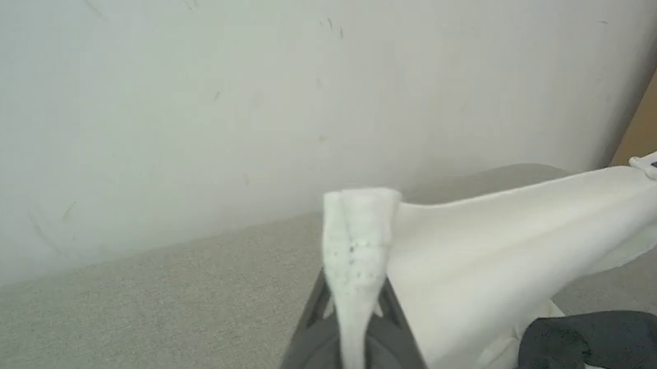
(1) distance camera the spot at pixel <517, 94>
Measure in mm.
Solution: About 801 mm
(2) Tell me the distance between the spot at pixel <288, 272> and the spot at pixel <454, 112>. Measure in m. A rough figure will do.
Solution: About 0.49 m
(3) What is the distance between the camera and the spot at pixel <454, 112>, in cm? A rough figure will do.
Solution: About 74 cm
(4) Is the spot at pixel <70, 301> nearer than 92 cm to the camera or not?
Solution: Yes
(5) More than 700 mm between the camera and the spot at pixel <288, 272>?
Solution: No
